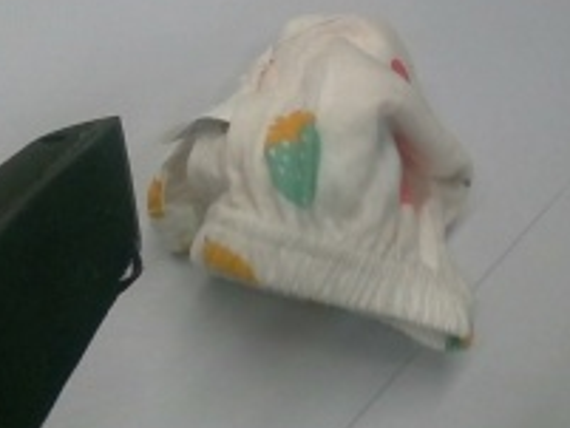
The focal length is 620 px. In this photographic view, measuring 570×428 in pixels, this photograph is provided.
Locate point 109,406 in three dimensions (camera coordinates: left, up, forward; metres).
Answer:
(0.054, -0.059, 0.194)

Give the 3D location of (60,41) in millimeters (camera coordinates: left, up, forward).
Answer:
(93, 73, 264)

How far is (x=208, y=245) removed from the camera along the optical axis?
6.89 inches

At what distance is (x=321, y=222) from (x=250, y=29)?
0.136 metres

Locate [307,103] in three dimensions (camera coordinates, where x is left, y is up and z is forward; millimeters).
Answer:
(-7, 32, 177)

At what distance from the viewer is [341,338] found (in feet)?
0.685

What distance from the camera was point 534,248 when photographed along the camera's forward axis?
23.2cm

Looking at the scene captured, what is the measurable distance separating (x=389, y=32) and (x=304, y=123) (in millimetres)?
66

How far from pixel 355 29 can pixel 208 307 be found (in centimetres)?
10.7

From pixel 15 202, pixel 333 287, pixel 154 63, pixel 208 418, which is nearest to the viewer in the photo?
pixel 15 202

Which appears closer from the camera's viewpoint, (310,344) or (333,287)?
(333,287)

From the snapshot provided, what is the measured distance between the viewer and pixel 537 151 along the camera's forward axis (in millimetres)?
256

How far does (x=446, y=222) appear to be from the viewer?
229mm

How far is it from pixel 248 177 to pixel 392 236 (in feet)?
0.154

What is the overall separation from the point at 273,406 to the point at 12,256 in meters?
0.138

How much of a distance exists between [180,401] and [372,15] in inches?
7.56

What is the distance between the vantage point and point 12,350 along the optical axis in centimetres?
7.4

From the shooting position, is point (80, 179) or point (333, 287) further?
point (333, 287)

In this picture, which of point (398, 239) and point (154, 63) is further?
point (154, 63)

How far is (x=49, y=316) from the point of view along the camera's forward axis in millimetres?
81

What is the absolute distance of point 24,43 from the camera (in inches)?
10.32

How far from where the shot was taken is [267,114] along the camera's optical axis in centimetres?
18.0

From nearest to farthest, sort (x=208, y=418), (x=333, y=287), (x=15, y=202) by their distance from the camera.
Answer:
(x=15, y=202) → (x=333, y=287) → (x=208, y=418)
